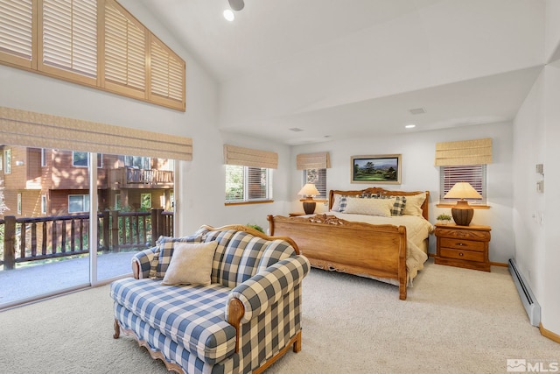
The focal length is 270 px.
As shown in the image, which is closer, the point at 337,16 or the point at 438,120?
the point at 337,16

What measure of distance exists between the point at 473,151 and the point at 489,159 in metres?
0.26

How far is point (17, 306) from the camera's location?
2877mm

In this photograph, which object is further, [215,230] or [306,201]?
[306,201]

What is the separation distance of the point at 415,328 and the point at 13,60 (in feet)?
15.3

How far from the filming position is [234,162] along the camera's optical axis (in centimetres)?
505

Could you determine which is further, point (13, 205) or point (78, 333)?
point (13, 205)

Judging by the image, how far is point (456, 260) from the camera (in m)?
4.20

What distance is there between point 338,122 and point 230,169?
229cm

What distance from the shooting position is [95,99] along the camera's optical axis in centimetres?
331

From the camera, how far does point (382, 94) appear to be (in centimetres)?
305

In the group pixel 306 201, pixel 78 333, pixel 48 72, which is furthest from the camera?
pixel 306 201

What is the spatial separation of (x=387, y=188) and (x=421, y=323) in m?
3.19

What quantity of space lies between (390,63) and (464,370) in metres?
2.88

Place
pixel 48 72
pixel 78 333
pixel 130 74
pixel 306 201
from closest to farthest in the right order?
pixel 78 333 → pixel 48 72 → pixel 130 74 → pixel 306 201

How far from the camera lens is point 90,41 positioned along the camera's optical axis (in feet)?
10.6

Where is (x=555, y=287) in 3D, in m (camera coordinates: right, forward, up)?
(2.33, 2.27, -0.85)

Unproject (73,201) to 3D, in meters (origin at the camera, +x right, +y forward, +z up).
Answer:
(-2.59, 3.38, -0.19)

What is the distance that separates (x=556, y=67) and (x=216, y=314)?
330 centimetres

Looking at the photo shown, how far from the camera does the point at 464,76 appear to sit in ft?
8.53

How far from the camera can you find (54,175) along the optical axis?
126 inches

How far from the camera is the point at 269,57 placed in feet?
12.6

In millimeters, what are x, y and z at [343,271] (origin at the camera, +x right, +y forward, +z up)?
(826, 3500, -1105)
